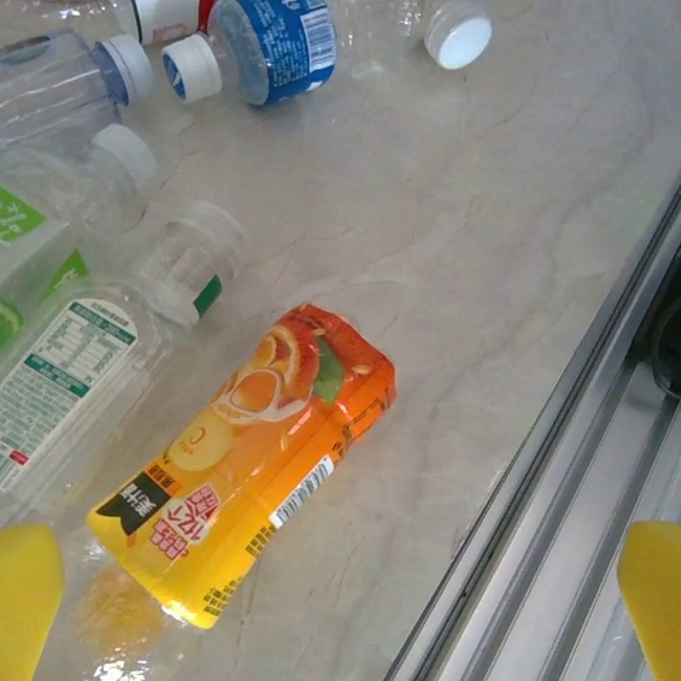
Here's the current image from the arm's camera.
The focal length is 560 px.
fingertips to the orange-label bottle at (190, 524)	115 millimeters.
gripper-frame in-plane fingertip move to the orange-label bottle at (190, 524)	51 millimeters left, 69 millimeters down.
